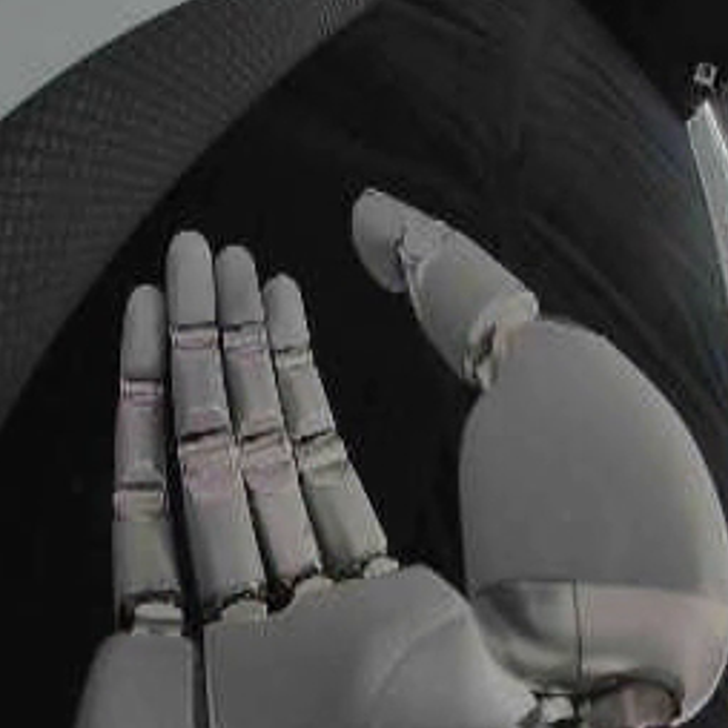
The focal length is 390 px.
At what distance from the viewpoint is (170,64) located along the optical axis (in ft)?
0.612

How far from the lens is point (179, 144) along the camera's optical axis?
0.245 metres

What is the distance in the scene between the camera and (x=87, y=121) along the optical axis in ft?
0.496

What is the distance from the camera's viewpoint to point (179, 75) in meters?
0.200

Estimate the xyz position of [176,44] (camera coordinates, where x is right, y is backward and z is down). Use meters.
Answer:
(-0.114, -0.180, -0.148)

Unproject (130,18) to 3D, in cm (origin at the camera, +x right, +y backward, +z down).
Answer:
(-11.3, -13.3, -12.7)

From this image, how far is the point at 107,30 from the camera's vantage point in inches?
4.91

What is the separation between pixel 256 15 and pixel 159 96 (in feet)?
0.323

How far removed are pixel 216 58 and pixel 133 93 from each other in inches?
3.08

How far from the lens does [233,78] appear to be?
26.3cm

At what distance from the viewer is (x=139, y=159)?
0.209m

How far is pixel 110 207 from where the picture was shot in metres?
0.206

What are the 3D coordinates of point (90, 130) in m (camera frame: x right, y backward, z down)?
(-0.144, -0.156, -0.094)

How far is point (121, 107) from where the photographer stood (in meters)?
0.169
